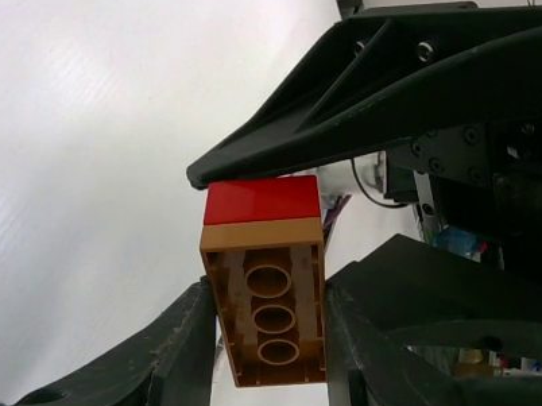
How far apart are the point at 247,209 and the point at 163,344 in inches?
2.11

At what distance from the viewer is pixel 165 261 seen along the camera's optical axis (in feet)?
1.331

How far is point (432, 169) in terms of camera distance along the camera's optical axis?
192 mm

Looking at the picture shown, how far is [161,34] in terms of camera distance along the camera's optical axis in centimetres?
41.1

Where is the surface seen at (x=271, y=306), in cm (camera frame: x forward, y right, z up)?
(14.5, 0.0, -2.9)

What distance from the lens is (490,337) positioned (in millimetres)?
171

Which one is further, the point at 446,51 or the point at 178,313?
the point at 446,51

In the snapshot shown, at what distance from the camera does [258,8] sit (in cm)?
54.9

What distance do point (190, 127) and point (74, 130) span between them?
0.397 feet

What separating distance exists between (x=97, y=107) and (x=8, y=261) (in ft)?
0.382

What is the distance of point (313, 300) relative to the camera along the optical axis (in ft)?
0.487

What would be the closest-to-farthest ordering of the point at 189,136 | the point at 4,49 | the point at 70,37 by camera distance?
the point at 4,49, the point at 70,37, the point at 189,136

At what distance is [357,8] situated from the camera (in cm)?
83.1

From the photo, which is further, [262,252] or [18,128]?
[18,128]

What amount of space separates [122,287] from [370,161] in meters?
0.351

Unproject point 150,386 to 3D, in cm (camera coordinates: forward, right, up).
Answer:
(8.2, -1.9, -2.9)

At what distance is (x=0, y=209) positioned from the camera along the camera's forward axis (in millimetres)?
288

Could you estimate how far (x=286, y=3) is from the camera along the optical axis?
0.608 meters

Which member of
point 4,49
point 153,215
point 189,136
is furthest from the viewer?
point 189,136

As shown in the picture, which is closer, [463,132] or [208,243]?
[208,243]

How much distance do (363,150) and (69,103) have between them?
24.1cm

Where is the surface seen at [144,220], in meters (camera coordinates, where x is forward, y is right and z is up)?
(0.387, -0.091, -0.013)
